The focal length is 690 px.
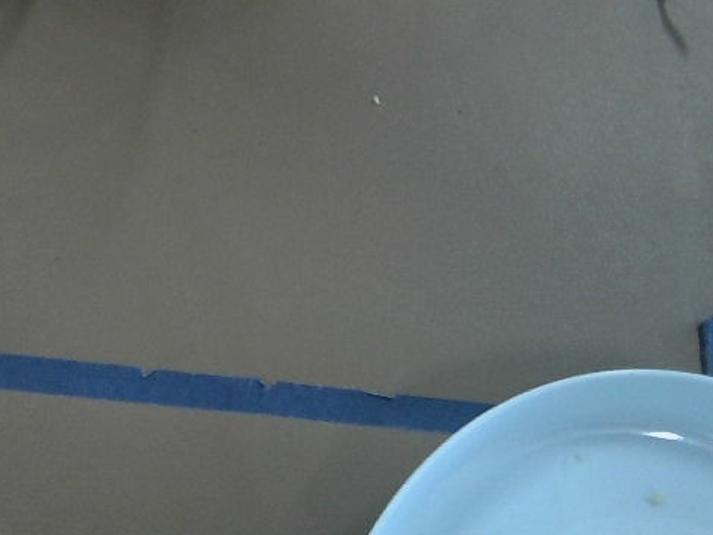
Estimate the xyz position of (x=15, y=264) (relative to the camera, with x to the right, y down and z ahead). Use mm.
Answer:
(-95, -1, 189)

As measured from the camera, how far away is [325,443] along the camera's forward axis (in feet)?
0.603

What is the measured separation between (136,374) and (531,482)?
10.7cm

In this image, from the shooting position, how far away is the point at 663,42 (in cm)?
26.6

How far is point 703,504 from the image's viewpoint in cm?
18.6

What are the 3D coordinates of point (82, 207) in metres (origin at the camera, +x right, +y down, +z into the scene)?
(-0.080, -0.017, 0.199)

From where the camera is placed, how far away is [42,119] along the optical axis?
0.683 ft

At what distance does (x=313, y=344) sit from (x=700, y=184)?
0.475 ft

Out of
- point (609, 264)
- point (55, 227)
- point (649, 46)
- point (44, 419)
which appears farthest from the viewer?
point (649, 46)

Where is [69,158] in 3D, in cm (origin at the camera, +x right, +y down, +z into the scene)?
(-8.6, -3.3, 20.5)

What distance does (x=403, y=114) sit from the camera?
23.2cm

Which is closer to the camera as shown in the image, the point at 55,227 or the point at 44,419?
the point at 44,419

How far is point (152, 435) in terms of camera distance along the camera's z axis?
177 millimetres

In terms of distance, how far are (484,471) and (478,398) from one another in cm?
2.6

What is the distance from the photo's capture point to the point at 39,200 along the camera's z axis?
198mm

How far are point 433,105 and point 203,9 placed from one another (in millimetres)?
84

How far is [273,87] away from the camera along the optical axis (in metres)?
0.227

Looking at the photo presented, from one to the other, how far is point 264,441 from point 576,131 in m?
0.148

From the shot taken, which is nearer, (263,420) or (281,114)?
(263,420)

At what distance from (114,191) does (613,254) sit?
0.155 metres

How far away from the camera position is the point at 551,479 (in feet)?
0.594

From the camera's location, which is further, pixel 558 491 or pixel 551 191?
pixel 551 191

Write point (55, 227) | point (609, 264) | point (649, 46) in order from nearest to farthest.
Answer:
1. point (55, 227)
2. point (609, 264)
3. point (649, 46)
